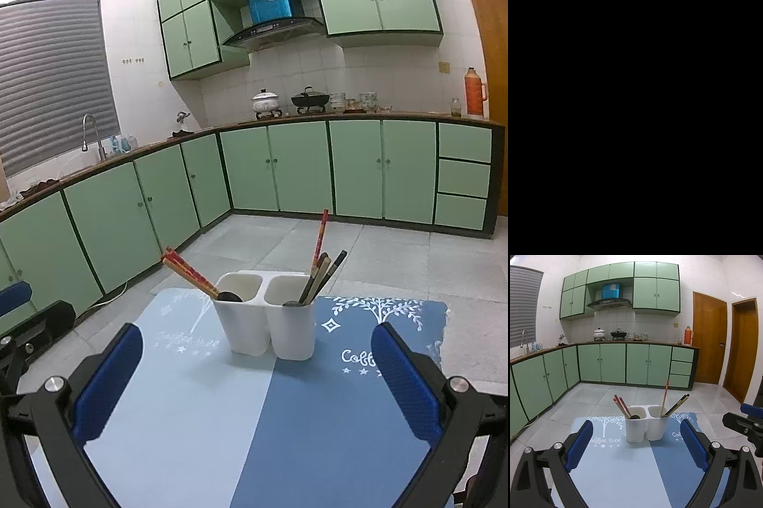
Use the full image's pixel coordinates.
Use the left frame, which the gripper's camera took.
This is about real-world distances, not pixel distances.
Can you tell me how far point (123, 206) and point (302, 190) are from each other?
1.27 meters

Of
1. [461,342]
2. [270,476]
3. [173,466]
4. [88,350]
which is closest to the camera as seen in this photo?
[270,476]

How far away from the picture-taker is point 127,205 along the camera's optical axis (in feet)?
5.11

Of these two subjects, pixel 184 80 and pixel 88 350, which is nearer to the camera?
pixel 88 350

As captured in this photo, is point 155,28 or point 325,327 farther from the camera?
point 155,28

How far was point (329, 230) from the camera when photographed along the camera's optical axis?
1900mm

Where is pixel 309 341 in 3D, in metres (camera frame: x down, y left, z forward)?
(0.131, -0.083, 0.398)

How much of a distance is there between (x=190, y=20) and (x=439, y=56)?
6.845 feet

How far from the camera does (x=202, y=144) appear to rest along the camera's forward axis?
206.3cm

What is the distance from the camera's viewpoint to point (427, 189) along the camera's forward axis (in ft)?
4.98

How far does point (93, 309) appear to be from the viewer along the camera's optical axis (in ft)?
4.93

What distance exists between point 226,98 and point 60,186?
76.53 inches

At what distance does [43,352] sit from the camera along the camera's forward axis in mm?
1207

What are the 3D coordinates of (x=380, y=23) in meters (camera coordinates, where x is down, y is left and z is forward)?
(-1.454, -0.794, 1.172)

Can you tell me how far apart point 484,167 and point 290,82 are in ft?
5.67

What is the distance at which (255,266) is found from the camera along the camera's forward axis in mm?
1678

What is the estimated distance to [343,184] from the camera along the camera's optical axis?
1.84m
